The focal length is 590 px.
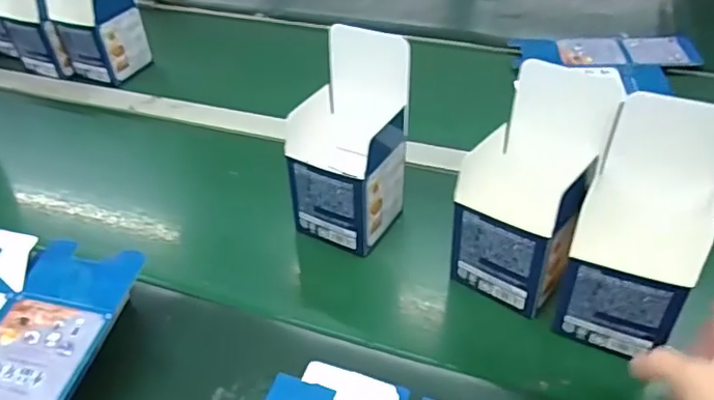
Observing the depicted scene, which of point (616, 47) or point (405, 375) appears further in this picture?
point (616, 47)

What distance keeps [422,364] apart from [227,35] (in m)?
0.768

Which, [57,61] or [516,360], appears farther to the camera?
[57,61]

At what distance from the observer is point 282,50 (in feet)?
3.545

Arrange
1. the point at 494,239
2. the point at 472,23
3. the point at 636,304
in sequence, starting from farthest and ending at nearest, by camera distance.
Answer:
the point at 472,23 → the point at 494,239 → the point at 636,304

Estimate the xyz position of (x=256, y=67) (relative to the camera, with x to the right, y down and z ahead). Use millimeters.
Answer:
(-186, -246, 1091)

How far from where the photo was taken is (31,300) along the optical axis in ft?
1.442

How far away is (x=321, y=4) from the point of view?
0.938 metres

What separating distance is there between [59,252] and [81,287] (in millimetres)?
50

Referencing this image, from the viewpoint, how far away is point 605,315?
44.3 centimetres

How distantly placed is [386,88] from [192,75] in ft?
2.098

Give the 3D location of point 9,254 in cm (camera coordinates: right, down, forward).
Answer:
(-27.9, 4.4, 47.0)

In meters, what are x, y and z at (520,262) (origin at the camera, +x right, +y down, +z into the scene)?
(0.129, 0.050, 0.467)

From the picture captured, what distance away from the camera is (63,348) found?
41.3cm

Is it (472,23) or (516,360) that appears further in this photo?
(472,23)

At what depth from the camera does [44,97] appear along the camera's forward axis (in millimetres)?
792

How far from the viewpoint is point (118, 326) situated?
49.8 cm

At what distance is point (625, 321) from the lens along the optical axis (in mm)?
439

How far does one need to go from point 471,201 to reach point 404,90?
0.398 feet

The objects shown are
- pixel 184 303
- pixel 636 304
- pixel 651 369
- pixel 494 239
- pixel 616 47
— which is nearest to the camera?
pixel 651 369

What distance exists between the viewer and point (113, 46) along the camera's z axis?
2.520ft

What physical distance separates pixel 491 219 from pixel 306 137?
181mm

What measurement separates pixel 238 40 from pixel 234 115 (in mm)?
338
